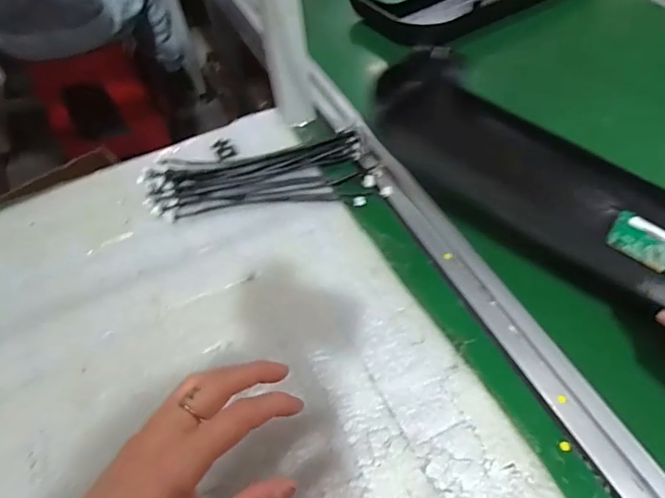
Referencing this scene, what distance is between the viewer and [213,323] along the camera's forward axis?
44.9cm

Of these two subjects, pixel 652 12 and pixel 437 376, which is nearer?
pixel 437 376

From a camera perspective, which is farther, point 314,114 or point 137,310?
point 314,114

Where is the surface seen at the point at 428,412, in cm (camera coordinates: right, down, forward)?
(7.8, 13.2, 38.5)

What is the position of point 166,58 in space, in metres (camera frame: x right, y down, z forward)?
(-0.676, -0.783, 1.957)

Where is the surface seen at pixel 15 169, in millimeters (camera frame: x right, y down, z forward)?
(-1243, -317, 1943)

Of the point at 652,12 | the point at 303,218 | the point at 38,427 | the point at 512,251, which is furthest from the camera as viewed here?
the point at 652,12

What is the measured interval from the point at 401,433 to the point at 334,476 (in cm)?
6.0

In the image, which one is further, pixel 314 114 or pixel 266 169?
pixel 314 114

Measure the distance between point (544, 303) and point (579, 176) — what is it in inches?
4.98

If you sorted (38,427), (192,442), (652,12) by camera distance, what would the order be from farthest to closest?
(652,12), (38,427), (192,442)

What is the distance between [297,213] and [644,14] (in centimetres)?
72.1

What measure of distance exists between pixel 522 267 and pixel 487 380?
0.405ft

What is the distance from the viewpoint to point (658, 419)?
1.280ft

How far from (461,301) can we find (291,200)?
0.221 metres

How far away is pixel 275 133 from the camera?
62.0 cm

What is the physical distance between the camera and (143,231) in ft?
1.741

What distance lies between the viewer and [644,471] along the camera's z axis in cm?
34.8

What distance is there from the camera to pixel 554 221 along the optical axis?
0.441 metres

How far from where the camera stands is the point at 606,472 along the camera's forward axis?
0.351 metres

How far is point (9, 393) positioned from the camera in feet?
1.392

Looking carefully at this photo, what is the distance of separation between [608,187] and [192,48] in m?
1.927

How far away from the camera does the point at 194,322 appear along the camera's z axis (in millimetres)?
450
